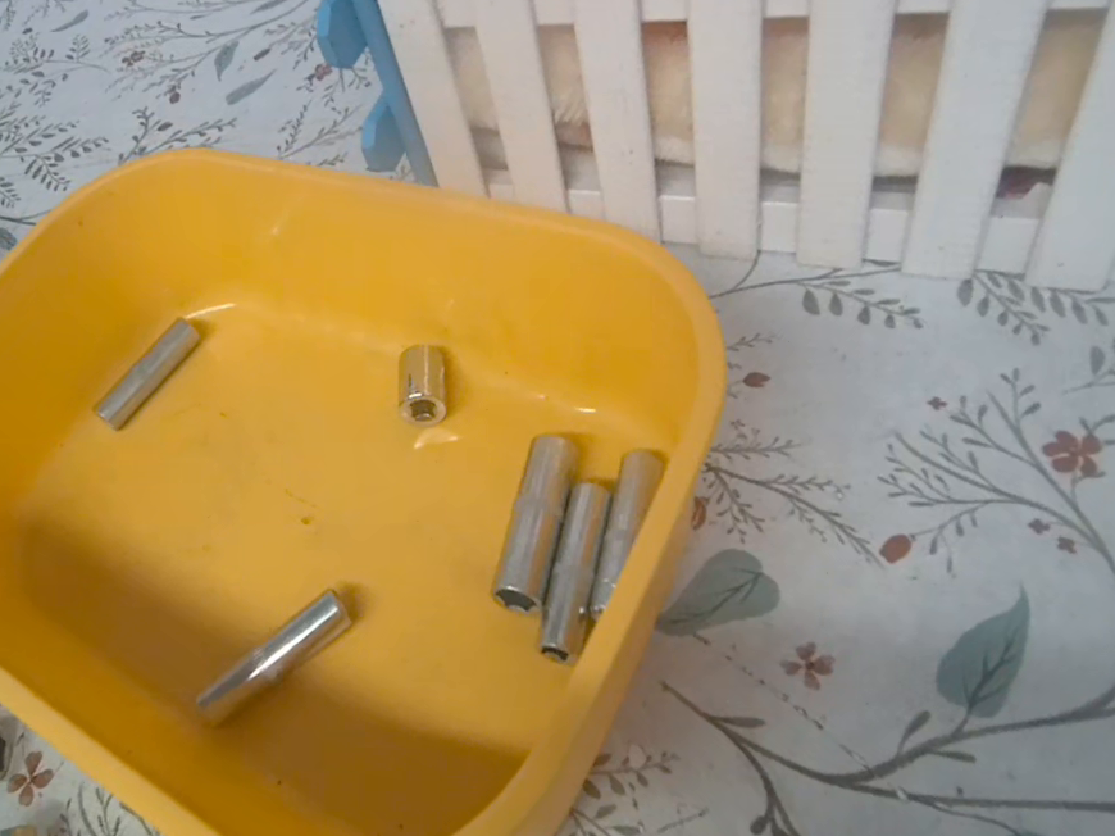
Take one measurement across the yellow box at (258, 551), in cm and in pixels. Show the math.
Real size ≈ 16.7 cm
Endpoints: (101, 784), (494, 203)
Apparent size = √((494 − 101)² + (784 − 203)²) = 701 px
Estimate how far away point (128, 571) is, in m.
0.289
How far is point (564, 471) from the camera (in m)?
0.253
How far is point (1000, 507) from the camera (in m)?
0.220
